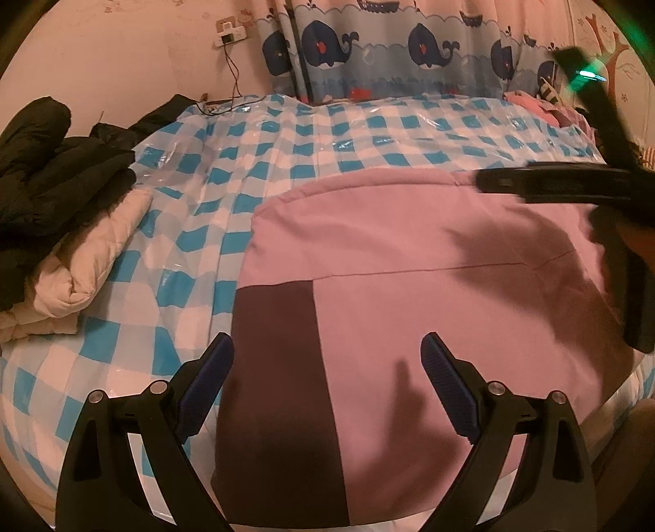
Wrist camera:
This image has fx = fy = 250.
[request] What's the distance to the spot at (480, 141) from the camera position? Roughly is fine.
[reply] Around 55cm
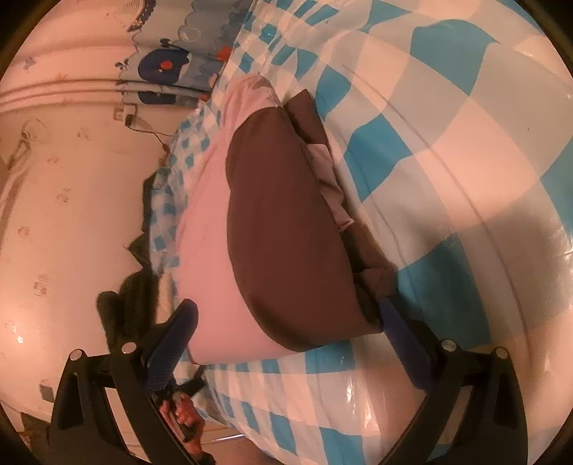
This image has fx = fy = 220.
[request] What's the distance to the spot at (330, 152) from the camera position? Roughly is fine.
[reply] Around 19cm
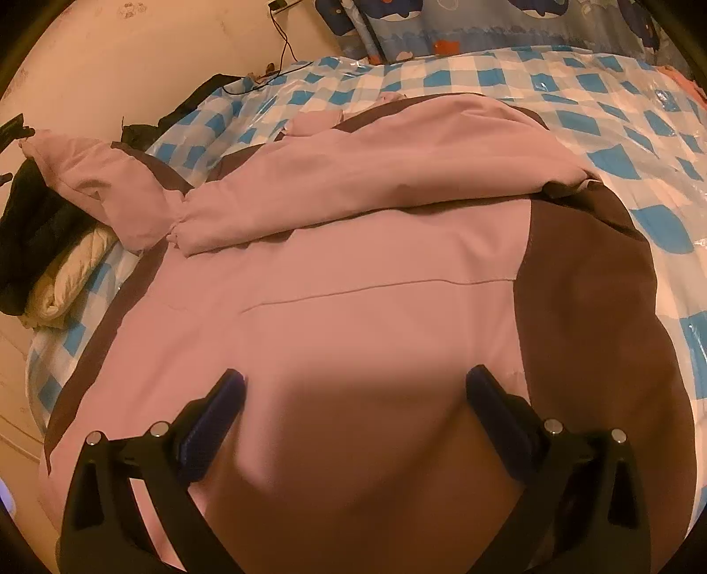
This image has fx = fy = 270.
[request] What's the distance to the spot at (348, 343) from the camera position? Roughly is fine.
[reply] Around 11cm
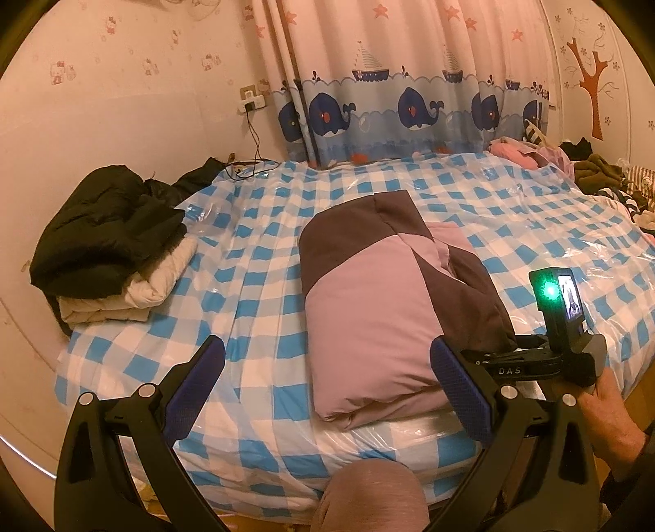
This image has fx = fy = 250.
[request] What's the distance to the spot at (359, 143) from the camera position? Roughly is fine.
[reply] Around 112cm
